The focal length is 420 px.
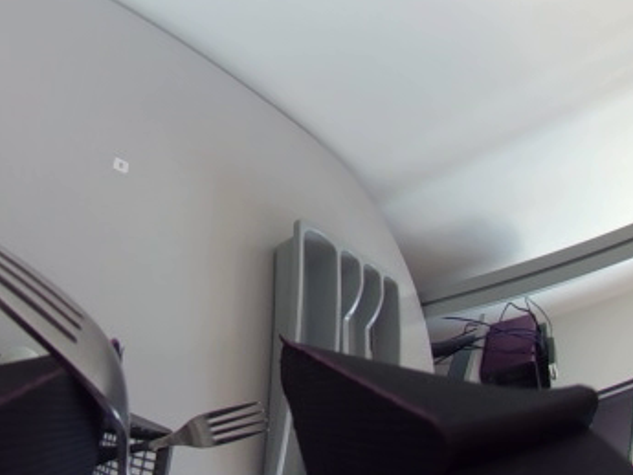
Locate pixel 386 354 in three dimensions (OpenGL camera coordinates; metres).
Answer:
(0.127, -0.197, -0.694)

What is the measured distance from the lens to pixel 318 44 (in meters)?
0.610

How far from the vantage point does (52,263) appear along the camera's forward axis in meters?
0.317

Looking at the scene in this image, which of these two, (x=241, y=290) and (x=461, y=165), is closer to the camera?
(x=241, y=290)

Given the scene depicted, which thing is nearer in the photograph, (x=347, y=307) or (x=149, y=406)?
(x=149, y=406)

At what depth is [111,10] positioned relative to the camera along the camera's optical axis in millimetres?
469

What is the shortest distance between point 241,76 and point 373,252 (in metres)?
0.415

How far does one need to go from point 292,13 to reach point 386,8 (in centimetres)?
14.2

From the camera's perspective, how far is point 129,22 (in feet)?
1.602

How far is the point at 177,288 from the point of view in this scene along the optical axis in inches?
16.75

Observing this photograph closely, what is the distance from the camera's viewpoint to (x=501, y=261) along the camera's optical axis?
1314mm

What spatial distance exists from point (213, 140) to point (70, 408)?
522mm

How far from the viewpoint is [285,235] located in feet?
2.000

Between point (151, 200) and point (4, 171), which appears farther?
point (151, 200)

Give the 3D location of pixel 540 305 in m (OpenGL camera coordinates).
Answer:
(0.932, -0.259, -1.509)

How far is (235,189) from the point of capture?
1.810 feet

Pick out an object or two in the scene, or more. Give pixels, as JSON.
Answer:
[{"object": "fork", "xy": [43, 303]}]

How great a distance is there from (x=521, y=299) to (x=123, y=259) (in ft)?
4.455
